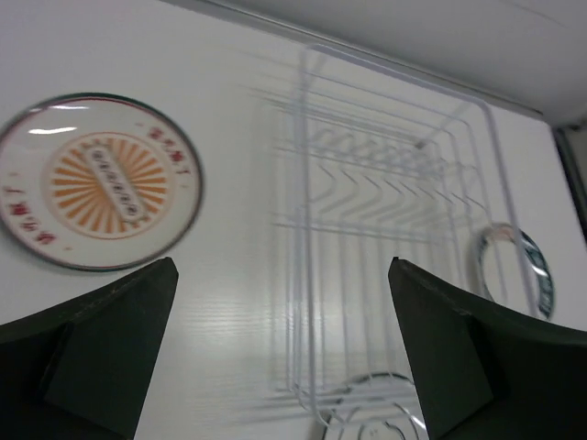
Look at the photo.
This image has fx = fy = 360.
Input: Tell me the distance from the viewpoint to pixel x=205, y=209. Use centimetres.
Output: Approximately 41.4 cm
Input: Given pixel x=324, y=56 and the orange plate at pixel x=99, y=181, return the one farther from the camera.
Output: Pixel x=324, y=56
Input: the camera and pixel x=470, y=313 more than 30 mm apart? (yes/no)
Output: Yes
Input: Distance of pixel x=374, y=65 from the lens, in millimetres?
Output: Approximately 594 mm
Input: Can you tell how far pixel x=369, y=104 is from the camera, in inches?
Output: Approximately 22.7 in
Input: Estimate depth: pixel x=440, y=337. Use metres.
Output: Approximately 0.095 m
